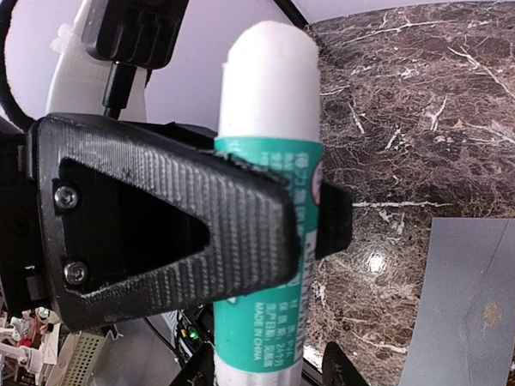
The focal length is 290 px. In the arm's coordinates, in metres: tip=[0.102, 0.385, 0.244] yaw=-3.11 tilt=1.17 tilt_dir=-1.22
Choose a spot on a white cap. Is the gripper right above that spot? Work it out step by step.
White cap: pixel (271, 77)
Going straight down, the gripper lands at: (267, 355)
Gap right in the picture ≈ 0.048 m
Gap up in the picture ≈ 0.036 m
Picture right, in the arm's axes = (cos(yaw), sin(yaw)) = (cos(-3.11), sin(-3.11)) = (-1.000, -0.032)
Picture up, in the arm's axes = (-sin(yaw), cos(yaw)) = (0.032, -1.000)
Move = gap right × picture right + gap up × picture up = 0.048 × (-1.000, -0.032) + 0.036 × (0.032, -1.000) = (-0.047, -0.038) m
Goal = tip + move = (0.102, 0.385) + (-0.047, -0.038) = (0.055, 0.347) m
Length of the move = √((-0.047)² + (-0.038)²) = 0.060 m
Lined up (within 0.02 m)? 0.060 ≥ 0.02, so no
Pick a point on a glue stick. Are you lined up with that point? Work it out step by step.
Glue stick: pixel (269, 113)
Going straight down, the gripper lands at: (267, 355)
Gap right in the picture ≈ 0.045 m
Gap up in the picture ≈ 0.032 m
Picture right, in the arm's axes = (cos(yaw), sin(yaw)) = (cos(-3.11), sin(-3.11)) = (-1.000, -0.032)
Picture up, in the arm's axes = (-sin(yaw), cos(yaw)) = (0.032, -1.000)
Move = gap right × picture right + gap up × picture up = 0.045 × (-1.000, -0.032) + 0.032 × (0.032, -1.000) = (-0.044, -0.033) m
Goal = tip + move = (0.102, 0.385) + (-0.044, -0.033) = (0.058, 0.352) m
Length of the move = √((-0.044)² + (-0.033)²) = 0.055 m
Lined up (within 0.02 m)? 0.055 ≥ 0.02, so no
